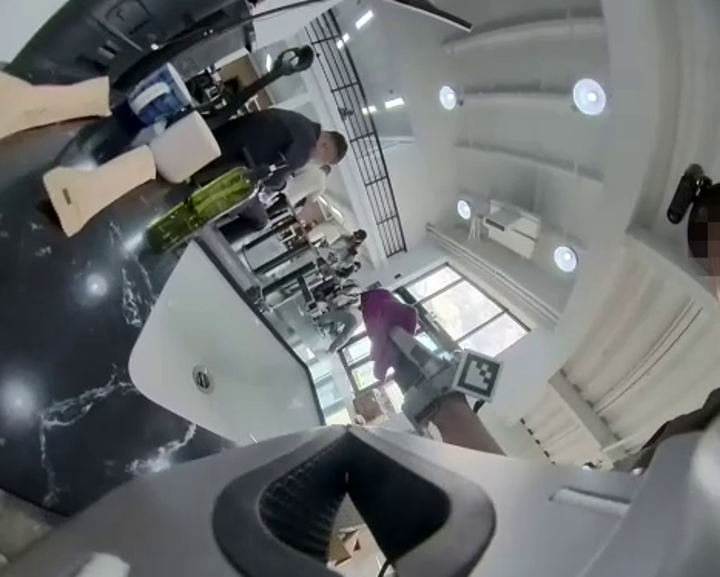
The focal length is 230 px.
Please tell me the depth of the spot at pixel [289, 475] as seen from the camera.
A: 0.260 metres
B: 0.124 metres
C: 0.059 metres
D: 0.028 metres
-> C
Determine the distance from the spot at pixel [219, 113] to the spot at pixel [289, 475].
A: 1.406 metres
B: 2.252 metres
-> A
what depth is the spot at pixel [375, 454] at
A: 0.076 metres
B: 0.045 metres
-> A
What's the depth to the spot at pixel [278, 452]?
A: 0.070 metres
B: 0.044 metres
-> A
